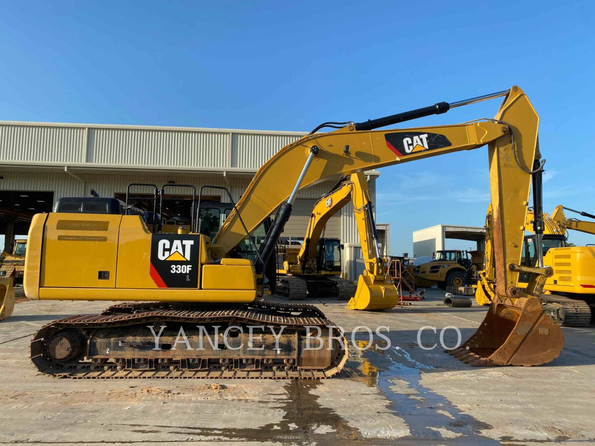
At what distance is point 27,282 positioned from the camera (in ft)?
18.2

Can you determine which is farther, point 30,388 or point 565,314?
point 565,314

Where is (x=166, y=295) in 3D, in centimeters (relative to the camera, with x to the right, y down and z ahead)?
(-193, 107, 571)

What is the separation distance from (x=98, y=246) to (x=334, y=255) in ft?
43.8

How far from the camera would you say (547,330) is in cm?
625

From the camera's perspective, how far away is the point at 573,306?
1036cm

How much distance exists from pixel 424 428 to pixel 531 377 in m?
2.96

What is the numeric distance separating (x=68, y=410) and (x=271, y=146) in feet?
60.5

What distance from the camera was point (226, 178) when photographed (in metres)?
21.5

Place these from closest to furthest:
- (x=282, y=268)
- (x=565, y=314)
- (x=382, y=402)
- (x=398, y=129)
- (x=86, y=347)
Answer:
1. (x=382, y=402)
2. (x=86, y=347)
3. (x=398, y=129)
4. (x=565, y=314)
5. (x=282, y=268)

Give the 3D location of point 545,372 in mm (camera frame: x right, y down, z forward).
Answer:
(3937, 2380, 6145)

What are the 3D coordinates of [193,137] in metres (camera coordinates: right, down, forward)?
(-5.69, -4.71, 21.25)

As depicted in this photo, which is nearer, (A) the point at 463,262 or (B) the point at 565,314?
(B) the point at 565,314

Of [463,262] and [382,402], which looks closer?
[382,402]

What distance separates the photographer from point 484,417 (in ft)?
14.2

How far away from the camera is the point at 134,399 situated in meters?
4.68

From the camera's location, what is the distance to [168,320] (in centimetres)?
562

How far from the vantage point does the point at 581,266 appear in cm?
1020

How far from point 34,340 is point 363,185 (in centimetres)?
991

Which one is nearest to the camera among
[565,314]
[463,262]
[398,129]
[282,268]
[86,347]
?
[86,347]

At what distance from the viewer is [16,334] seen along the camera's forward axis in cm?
856

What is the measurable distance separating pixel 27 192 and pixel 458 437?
26469 millimetres

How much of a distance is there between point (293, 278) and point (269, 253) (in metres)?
9.66
